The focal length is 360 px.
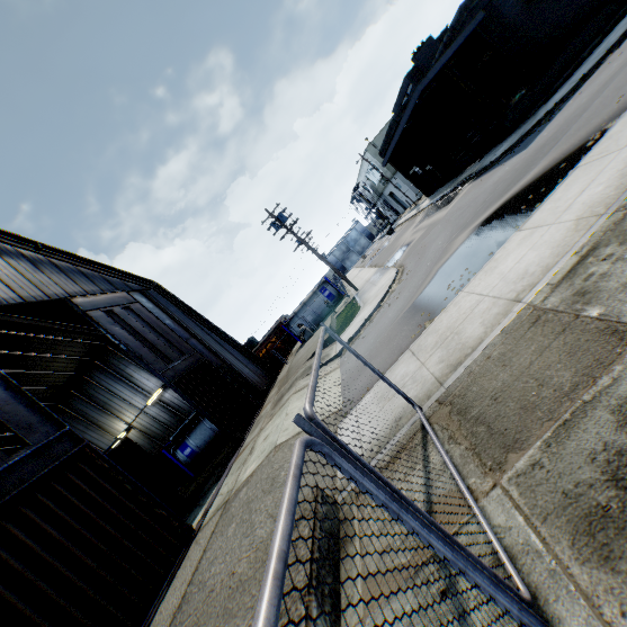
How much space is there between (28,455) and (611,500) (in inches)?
487

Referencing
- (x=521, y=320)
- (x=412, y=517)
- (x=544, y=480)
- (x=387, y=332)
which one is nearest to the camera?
(x=412, y=517)

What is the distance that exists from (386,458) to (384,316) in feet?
30.4

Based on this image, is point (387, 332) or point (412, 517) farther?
point (387, 332)

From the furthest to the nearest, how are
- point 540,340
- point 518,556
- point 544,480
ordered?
point 540,340
point 544,480
point 518,556

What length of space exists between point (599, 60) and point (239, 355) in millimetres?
24965

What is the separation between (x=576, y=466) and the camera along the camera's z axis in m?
3.02

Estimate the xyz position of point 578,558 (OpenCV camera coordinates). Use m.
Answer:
(1.87, 1.73, 2.55)

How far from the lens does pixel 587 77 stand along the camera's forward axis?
48.1 feet

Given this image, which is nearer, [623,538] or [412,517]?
[412,517]

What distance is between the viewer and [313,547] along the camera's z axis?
481 cm

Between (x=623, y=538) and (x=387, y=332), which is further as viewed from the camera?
(x=387, y=332)

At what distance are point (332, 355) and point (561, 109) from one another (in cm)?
1439

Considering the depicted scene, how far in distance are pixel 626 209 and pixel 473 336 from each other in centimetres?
285

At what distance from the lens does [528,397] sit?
13.4 ft

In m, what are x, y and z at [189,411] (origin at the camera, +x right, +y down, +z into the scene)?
(-9.37, 7.41, 28.05)

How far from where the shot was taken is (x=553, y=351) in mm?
4259

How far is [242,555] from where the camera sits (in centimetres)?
676

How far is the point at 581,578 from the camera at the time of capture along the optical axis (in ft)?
8.07

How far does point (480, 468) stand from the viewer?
3.95 metres

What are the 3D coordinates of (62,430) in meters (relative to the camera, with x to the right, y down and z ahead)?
(-7.47, 3.47, 11.11)

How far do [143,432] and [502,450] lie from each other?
2942 cm

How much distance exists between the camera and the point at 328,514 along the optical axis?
565 cm
